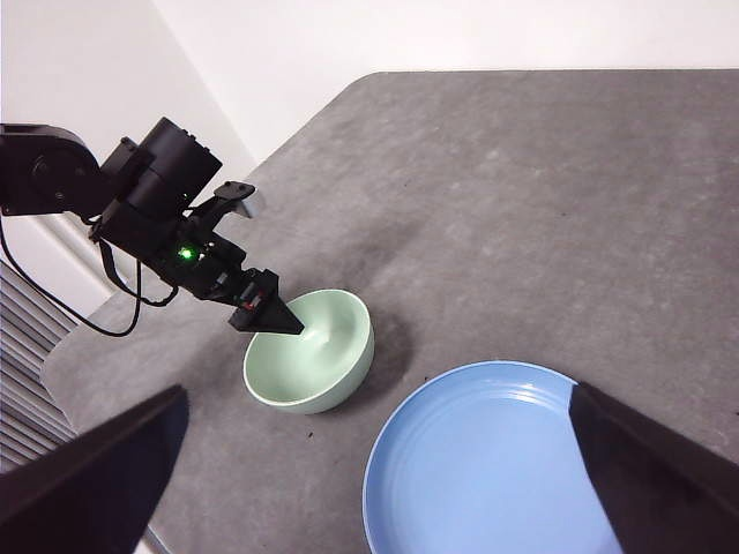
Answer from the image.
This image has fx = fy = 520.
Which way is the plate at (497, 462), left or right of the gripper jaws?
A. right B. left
A
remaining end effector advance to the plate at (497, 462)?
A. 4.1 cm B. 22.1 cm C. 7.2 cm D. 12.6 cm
B
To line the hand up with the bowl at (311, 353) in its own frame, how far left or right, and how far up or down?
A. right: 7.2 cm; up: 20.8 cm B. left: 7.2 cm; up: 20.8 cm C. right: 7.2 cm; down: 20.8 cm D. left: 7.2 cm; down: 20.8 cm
D
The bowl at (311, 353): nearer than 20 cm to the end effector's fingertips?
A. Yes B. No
B
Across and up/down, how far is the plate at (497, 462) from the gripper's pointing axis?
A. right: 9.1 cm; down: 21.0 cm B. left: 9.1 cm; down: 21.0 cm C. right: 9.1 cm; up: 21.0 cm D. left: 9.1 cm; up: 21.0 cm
A
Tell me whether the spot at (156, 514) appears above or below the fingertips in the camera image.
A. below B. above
A
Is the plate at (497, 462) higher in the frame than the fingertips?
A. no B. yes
A
